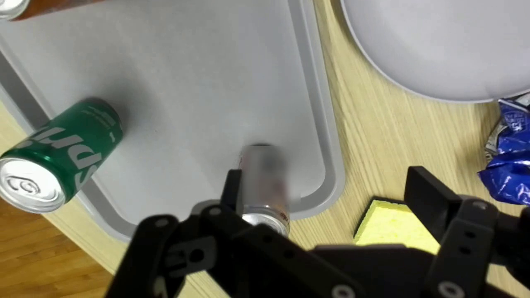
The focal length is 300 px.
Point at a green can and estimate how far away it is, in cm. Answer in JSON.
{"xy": [83, 128], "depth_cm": 26.1}
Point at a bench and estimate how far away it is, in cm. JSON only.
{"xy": [414, 137], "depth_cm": 32.2}
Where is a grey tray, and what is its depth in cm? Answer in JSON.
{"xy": [186, 82], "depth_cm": 29.3}
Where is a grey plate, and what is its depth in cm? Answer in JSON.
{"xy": [443, 46], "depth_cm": 26.9}
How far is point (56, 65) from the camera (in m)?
0.286
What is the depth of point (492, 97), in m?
0.282
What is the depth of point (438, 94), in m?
0.283
